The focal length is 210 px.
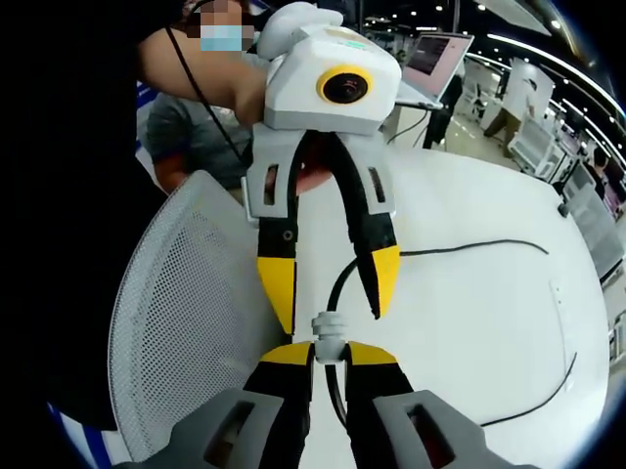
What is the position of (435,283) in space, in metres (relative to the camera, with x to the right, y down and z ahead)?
(0.175, 0.064, 0.278)

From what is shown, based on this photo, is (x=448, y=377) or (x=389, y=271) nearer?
(x=389, y=271)

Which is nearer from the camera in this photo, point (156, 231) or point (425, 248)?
point (156, 231)

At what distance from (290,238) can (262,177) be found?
41 millimetres

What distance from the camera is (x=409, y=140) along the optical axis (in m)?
1.653

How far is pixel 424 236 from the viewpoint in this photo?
0.329 m

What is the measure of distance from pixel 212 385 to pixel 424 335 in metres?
0.273

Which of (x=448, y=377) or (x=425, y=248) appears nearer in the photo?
(x=448, y=377)

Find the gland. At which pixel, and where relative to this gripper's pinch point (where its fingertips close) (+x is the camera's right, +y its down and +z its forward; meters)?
[331,337], offset (0.001, -0.006, -0.013)

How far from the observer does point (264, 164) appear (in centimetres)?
11.6

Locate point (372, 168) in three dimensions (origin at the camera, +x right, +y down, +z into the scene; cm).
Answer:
(3.4, -5.0, 13.1)

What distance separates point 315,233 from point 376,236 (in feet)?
0.684

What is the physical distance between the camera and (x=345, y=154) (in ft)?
0.421

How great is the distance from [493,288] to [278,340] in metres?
0.370

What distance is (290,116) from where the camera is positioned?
10.2 cm

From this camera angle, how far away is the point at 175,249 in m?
0.178

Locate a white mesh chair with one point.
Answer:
(196, 322)

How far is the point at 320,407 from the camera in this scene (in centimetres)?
18.7

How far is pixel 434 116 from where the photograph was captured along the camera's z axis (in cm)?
51.7
